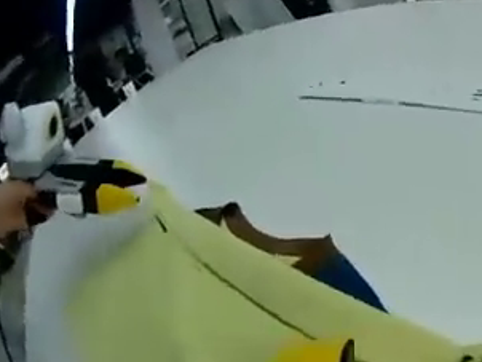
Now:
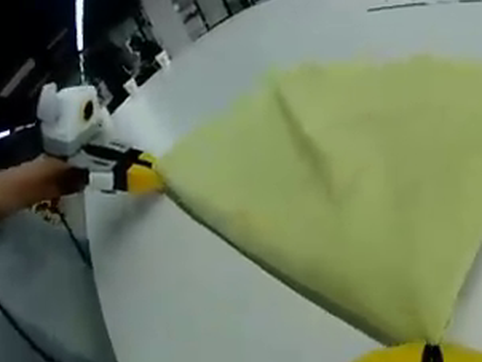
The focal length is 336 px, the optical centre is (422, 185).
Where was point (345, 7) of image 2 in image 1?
[285, 79]
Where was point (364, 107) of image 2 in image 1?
[219, 345]
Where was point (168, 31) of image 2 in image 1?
[156, 45]
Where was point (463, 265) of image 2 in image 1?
out of view
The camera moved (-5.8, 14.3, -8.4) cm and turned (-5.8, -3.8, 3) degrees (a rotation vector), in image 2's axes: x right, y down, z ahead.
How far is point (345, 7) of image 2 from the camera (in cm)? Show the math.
In image 1: (285, 79)
Lens distortion: too large to triangulate
Depth ≈ 61.5 cm
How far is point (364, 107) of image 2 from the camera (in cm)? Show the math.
In image 1: (219, 345)
Lens distortion: too large to triangulate
Depth ≈ 25.2 cm
